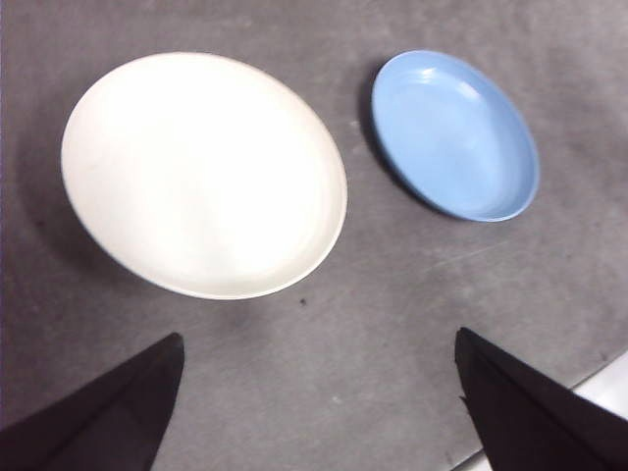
The distance from the fingertips to the blue plate seen at (455, 135) is 405 millimetres.
From the lens, the white plate seen at (204, 176) is about 342 millimetres away.
Relative to the end effector, the white plate seen at (204, 176) falls on the left.
